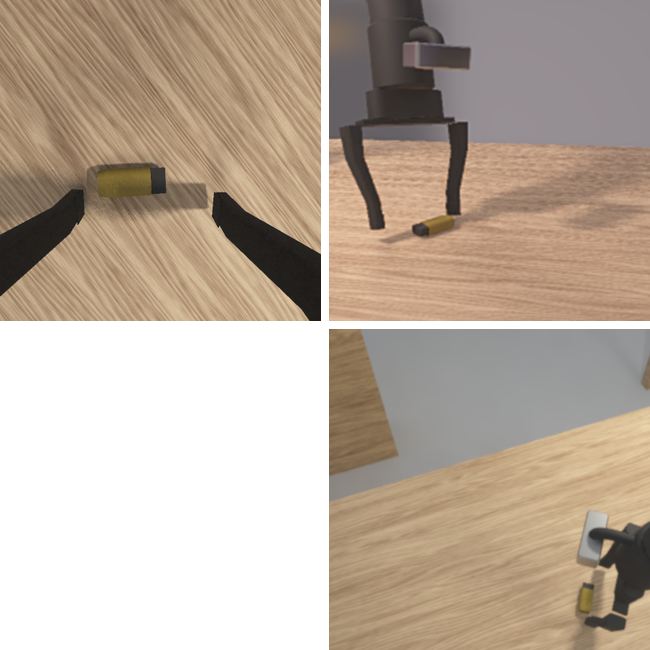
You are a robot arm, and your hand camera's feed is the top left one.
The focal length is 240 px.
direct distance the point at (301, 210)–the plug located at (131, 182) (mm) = 128
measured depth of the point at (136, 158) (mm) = 168
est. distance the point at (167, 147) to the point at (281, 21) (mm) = 125
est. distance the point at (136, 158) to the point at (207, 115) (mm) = 60
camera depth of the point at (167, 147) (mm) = 171
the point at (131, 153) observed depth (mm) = 168
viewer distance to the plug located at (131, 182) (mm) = 155
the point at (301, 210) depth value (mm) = 184
